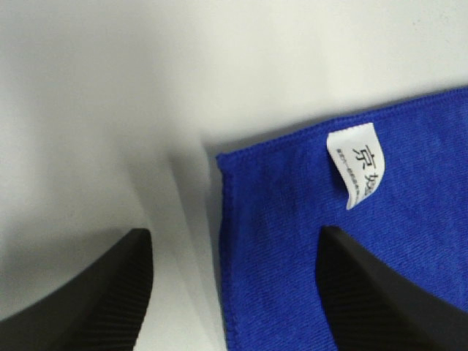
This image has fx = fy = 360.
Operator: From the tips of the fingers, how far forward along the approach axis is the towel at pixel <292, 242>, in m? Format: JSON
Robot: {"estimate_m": 0.025}
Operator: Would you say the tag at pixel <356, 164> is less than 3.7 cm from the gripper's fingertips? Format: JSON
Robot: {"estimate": false}
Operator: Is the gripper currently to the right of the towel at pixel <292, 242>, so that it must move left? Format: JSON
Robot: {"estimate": false}
